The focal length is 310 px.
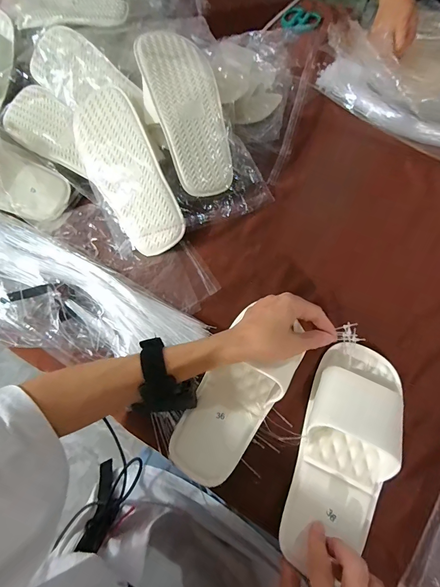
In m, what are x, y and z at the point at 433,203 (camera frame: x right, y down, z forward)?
(0.344, -0.144, 0.505)

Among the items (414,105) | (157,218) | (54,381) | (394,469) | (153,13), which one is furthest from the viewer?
(153,13)

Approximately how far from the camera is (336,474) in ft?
1.09

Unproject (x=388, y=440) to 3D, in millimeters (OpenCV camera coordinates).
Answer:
(173, 152, 323)

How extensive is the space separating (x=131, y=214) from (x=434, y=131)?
1.809ft

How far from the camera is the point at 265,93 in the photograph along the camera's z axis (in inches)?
22.54

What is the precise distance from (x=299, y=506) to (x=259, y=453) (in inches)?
9.08

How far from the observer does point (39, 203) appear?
1.698 ft

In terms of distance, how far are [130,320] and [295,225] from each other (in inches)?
11.14

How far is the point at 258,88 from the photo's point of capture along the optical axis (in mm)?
570

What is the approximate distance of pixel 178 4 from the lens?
597 mm

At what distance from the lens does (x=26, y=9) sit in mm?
538

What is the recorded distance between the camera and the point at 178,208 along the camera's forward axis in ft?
1.54

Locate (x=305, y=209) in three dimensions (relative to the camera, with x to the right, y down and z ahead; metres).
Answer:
(0.137, -0.133, 0.499)

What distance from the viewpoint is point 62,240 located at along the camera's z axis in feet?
1.64

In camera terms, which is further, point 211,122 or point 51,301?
point 211,122

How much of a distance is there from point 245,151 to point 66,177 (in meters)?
0.30

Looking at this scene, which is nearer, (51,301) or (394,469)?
(394,469)

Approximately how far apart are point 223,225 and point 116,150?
20.4 cm

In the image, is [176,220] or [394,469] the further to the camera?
[176,220]

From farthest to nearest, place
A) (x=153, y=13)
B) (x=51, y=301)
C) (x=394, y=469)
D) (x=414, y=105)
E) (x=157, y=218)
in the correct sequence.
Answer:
(x=153, y=13) > (x=414, y=105) > (x=157, y=218) > (x=51, y=301) > (x=394, y=469)

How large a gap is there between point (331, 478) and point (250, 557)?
25.0cm

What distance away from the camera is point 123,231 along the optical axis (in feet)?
1.57
